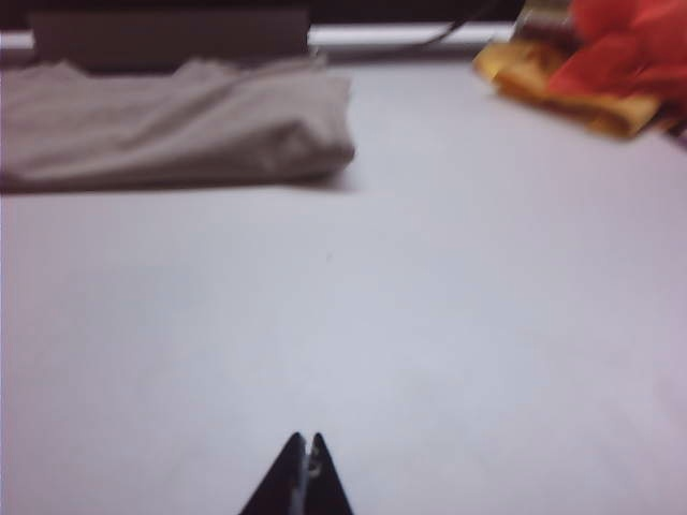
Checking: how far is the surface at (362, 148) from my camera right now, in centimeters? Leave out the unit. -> 46.2
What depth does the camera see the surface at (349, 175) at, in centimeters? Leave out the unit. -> 42.0
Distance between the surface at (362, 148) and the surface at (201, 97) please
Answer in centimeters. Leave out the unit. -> 15.3
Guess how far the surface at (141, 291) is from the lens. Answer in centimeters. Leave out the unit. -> 30.4
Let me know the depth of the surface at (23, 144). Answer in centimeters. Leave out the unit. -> 42.8
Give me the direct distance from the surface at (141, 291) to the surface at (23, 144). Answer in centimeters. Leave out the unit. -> 23.2
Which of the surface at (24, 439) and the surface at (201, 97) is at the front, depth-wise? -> surface at (24, 439)
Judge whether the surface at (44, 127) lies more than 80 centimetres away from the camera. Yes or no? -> no
